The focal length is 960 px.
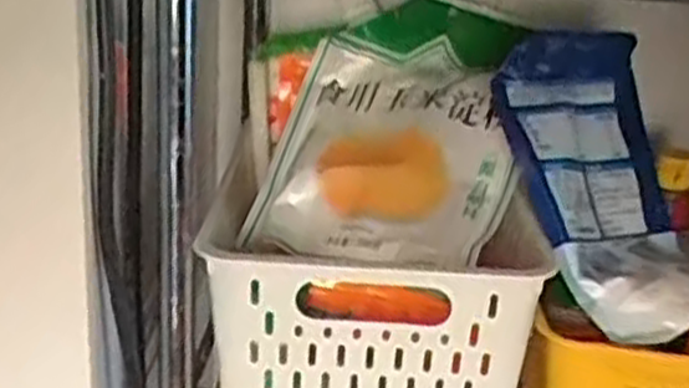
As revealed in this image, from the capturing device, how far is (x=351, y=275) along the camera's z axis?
47.3 centimetres

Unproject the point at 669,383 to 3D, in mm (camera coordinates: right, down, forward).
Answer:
(166, 97, 486)

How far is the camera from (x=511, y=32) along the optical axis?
2.242 ft

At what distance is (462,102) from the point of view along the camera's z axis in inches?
24.89

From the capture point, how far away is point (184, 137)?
467 mm

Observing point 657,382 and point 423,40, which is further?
point 423,40

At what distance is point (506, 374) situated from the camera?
19.68 inches

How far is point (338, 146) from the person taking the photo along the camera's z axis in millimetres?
616

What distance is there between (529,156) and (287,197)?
0.528 feet

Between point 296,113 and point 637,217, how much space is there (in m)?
0.241

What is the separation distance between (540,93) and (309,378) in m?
0.210

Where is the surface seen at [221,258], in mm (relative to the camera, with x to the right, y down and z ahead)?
(-60, 31, 474)

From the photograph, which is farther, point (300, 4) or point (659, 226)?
point (300, 4)

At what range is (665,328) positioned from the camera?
47.7cm

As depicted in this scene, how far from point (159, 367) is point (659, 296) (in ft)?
0.856

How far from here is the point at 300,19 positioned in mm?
723

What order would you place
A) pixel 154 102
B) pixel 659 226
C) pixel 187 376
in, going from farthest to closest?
1. pixel 659 226
2. pixel 187 376
3. pixel 154 102

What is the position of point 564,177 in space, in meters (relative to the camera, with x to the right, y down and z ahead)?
(0.119, -0.009, 0.516)

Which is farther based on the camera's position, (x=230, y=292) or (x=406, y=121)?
(x=406, y=121)

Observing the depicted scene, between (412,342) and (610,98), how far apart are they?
0.202 metres

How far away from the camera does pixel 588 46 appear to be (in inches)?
22.44

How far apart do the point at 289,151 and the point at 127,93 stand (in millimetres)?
181

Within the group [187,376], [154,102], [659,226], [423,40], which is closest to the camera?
[154,102]
